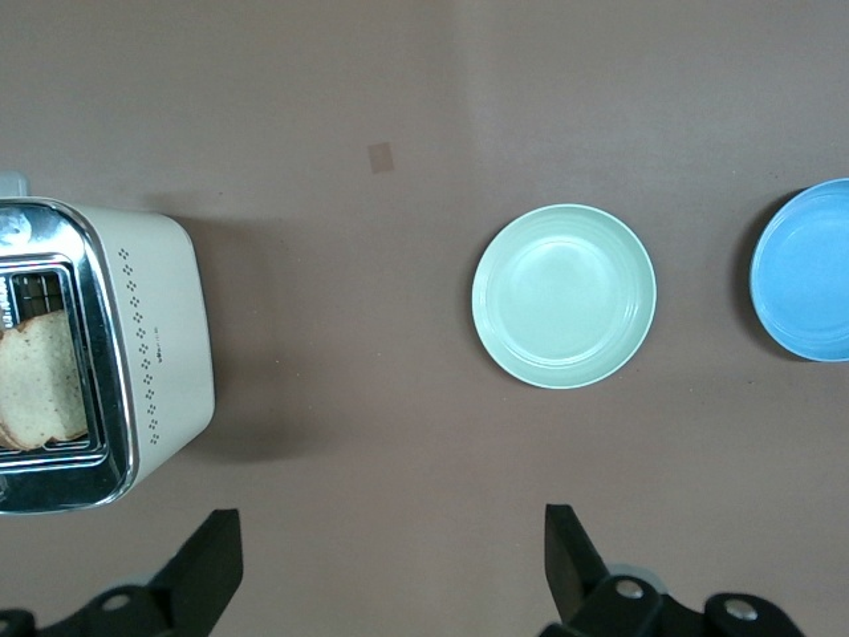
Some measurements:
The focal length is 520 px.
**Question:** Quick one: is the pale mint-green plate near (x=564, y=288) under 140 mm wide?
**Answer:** No

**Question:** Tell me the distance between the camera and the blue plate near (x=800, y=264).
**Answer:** Approx. 567 mm

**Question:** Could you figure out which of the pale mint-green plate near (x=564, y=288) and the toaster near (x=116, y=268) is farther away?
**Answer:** The pale mint-green plate

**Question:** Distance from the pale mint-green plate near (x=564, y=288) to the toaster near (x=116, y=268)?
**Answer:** Approx. 432 mm

